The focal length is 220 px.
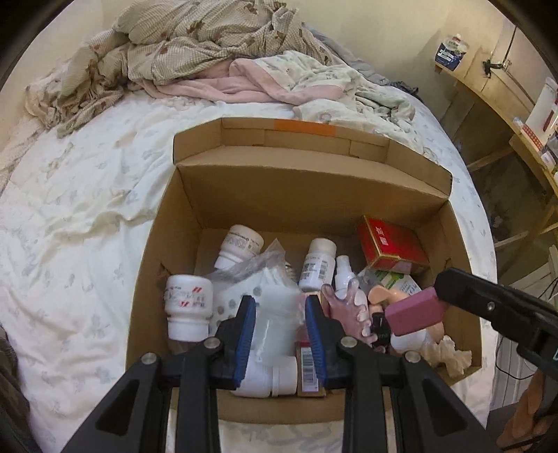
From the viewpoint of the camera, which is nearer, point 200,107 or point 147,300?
point 147,300

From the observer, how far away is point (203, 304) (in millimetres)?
146

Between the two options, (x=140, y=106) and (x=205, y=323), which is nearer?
(x=205, y=323)

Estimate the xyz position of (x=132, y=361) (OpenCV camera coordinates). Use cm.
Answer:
(-9.3, 7.5, 9.6)

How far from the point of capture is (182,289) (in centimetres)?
14.3

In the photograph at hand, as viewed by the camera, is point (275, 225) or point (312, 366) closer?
point (312, 366)

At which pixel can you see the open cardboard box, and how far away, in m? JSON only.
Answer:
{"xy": [464, 257], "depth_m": 0.153}

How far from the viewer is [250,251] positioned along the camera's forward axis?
0.675ft

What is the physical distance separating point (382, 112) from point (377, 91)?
2.90 inches

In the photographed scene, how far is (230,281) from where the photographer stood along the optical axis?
0.577ft

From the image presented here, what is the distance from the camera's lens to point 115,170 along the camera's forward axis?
265 mm

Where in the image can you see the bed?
(69, 244)

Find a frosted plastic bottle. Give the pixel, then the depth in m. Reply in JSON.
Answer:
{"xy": [275, 314], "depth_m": 0.156}

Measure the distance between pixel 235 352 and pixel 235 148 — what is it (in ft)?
0.87

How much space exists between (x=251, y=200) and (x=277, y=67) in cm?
40.1

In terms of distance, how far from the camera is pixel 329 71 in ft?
1.14

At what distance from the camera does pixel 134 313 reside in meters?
0.11

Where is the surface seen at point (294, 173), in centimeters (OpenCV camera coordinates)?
(1.2, -5.8, 17.3)

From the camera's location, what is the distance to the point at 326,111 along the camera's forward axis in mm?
303

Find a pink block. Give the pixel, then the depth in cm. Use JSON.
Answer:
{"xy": [415, 310], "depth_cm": 10.7}
